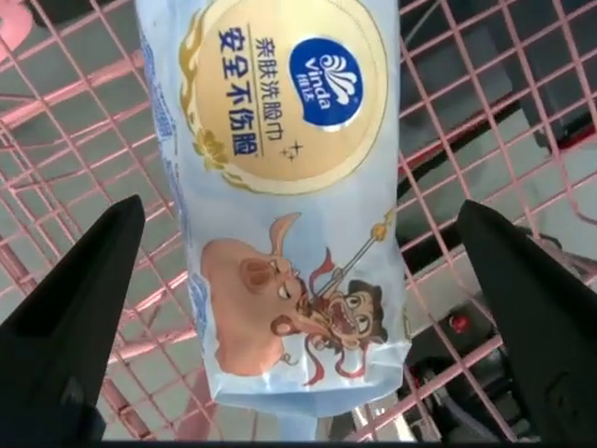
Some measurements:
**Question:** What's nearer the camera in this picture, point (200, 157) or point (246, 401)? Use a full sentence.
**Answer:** From the camera's viewpoint, the closer of point (200, 157) and point (246, 401) is point (200, 157).

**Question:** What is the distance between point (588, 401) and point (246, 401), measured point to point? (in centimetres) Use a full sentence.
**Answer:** Point (588, 401) and point (246, 401) sit about 9.3cm from each other.

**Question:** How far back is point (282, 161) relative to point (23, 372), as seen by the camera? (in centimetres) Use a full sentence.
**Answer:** The front-to-back separation from point (23, 372) back to point (282, 161) is 4.2cm.

